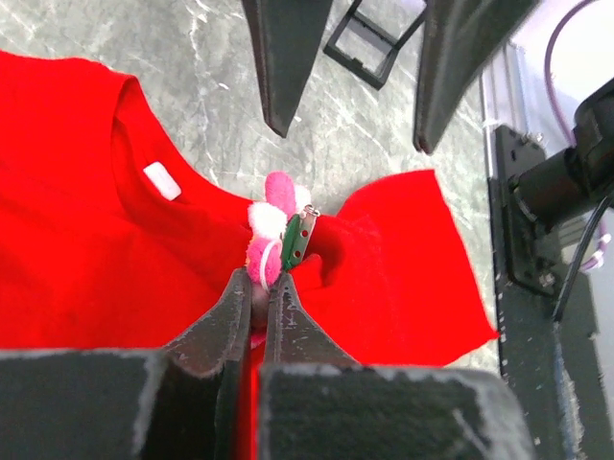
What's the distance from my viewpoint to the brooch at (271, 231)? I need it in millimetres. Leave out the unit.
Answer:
136
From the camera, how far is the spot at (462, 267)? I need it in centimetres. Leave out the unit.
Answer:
35.8
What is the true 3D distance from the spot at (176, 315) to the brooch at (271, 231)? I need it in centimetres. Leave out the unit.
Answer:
13.1
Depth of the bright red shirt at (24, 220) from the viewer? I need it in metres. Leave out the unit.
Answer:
0.216
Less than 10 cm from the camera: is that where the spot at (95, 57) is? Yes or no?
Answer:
no
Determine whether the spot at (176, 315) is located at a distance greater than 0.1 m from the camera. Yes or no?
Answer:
yes
